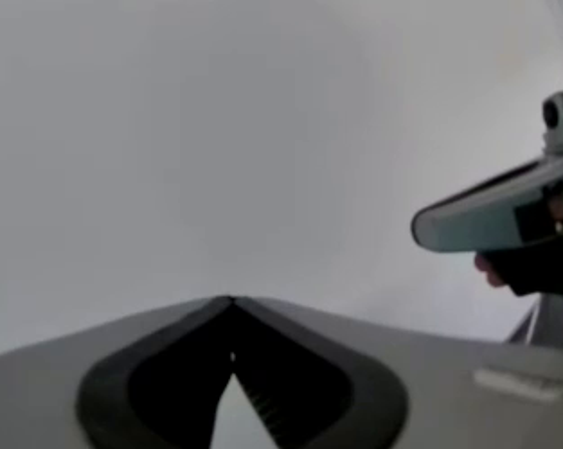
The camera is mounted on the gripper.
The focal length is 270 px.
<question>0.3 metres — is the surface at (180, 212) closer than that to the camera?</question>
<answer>No</answer>
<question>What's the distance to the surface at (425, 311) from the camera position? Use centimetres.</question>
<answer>The depth is 73.9 centimetres.</answer>
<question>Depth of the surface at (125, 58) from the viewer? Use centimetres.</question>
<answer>Somewhere near 37.7 centimetres.</answer>
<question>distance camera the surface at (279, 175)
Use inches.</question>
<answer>20.7 inches.</answer>
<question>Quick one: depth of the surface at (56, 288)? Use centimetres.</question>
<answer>The camera is 39.0 centimetres from the surface at (56, 288).</answer>
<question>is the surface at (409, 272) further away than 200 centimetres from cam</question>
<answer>No</answer>
